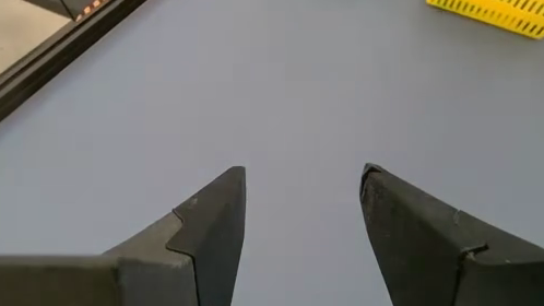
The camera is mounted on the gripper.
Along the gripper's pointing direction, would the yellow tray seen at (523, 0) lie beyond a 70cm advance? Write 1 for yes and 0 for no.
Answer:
0
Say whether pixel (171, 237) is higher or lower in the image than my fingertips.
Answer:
Pixel (171, 237) is lower in the image.
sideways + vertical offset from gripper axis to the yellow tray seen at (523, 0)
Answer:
You'd move 23.9cm to the right and 5.2cm up.
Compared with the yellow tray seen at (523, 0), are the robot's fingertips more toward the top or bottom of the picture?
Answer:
The robot's fingertips are closer to the bottom edge than the yellow tray seen at (523, 0).
